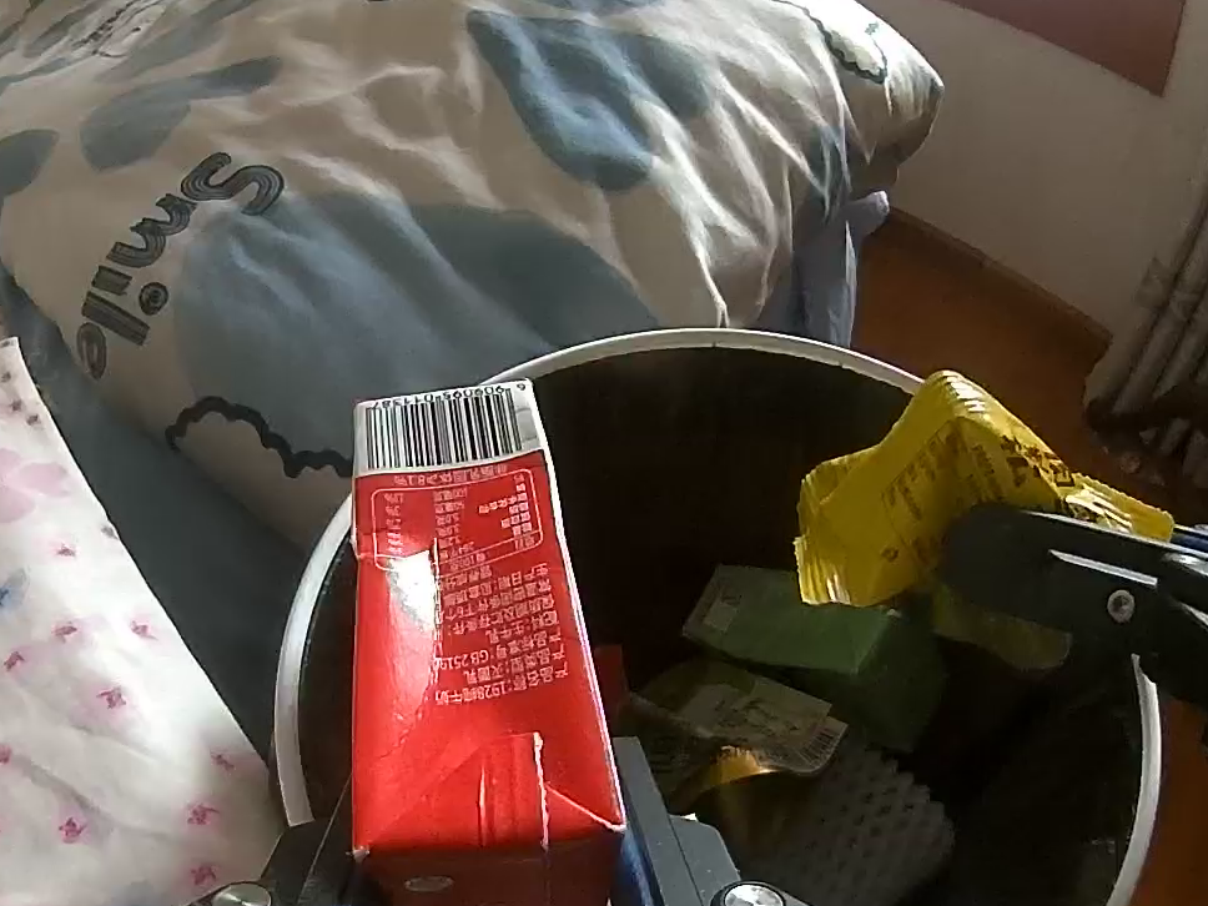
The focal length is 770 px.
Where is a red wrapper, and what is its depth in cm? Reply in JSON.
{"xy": [484, 796], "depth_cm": 8.4}
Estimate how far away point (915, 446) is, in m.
0.126
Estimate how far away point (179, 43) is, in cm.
50.9
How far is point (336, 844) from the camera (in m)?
0.089
